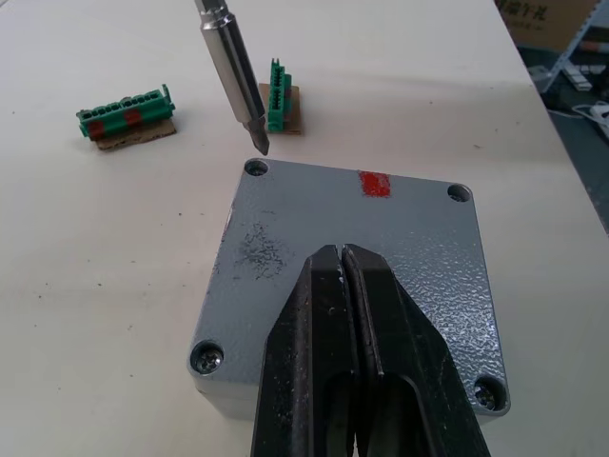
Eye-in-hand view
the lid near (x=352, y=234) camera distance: 0.11m
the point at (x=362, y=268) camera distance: 0.09m
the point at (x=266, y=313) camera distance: 0.10m
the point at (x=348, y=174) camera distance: 0.13m
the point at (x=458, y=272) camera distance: 0.11m
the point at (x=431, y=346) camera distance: 0.06m
